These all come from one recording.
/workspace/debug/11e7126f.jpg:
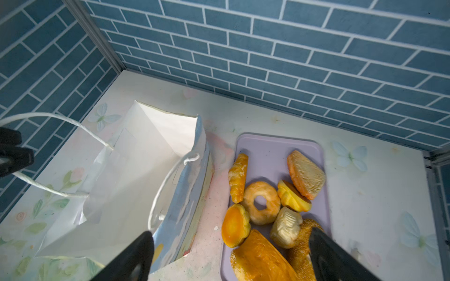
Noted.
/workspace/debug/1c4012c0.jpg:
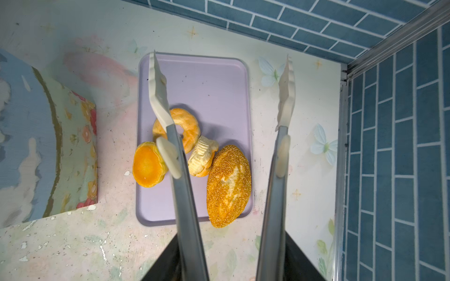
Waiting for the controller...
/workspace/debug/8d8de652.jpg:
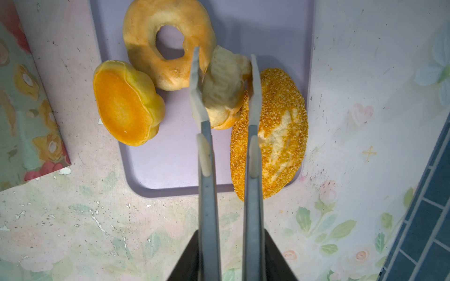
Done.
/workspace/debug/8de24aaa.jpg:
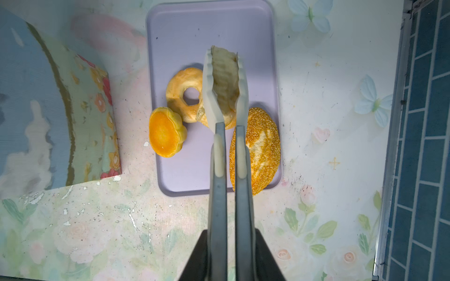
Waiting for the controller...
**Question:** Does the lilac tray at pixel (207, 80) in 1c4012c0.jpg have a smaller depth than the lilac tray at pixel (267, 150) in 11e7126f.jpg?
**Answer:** yes

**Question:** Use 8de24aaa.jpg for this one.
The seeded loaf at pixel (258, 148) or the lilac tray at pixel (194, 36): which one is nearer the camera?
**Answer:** the seeded loaf

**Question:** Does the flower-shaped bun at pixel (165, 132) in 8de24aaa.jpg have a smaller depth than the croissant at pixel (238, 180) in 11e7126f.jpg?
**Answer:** yes

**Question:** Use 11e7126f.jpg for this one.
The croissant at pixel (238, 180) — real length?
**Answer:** 0.13 m

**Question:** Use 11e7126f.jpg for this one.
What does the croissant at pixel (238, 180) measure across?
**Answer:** 0.05 m

